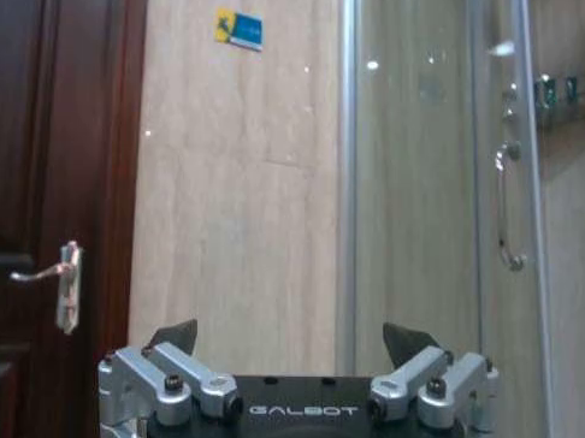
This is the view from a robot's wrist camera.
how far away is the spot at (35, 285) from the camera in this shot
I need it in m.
Somewhere near 0.775 meters.
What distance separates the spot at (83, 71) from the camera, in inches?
33.1 inches from the camera.
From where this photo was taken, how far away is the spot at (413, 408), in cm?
It's about 12.8 centimeters away.
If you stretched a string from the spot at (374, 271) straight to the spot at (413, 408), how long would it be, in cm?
Straight line: 80.6 centimeters.
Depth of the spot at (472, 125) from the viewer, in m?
Estimated at 0.699 meters.
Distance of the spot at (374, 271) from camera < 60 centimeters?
no
